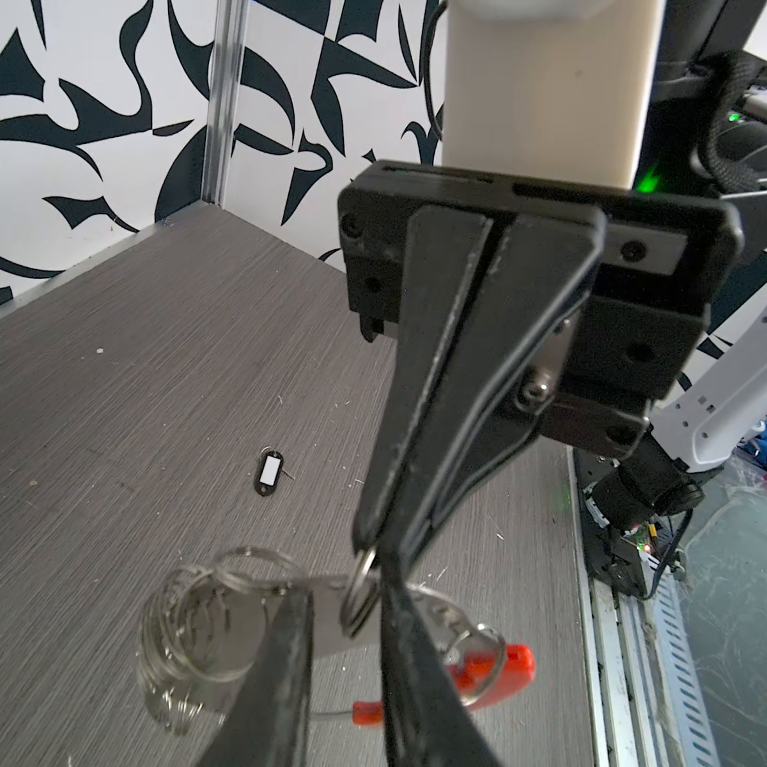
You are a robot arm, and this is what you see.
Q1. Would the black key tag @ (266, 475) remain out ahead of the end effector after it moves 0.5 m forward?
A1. no

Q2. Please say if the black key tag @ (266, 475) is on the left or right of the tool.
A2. left

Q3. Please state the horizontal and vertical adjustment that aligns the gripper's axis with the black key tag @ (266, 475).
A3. 0.076 m left and 0.208 m down

